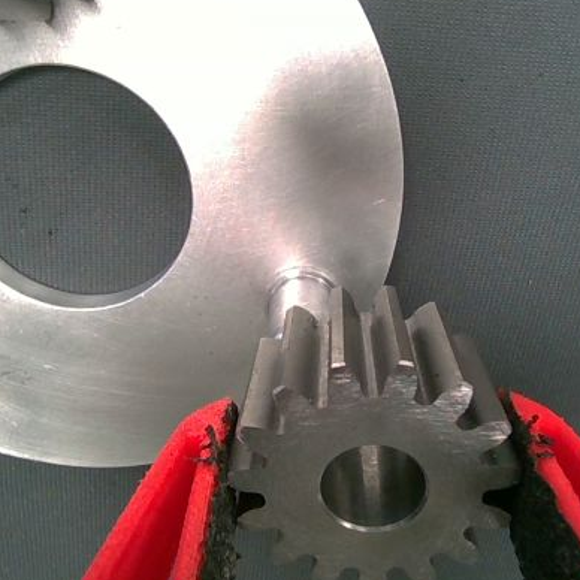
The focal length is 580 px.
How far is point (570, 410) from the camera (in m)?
0.153
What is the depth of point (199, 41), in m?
0.109
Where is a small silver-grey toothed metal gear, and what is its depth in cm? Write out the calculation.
Pixel: (374, 429)
Edge pixels: (241, 416), (515, 462)
Apparent size = √((515 − 241)² + (462 − 416)²) = 278 px
Real size ≈ 3.9 cm
Depth = focal length × real size / apparent size = 580 × 3.9 / 278 = 8.1 cm
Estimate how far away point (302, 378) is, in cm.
7.9
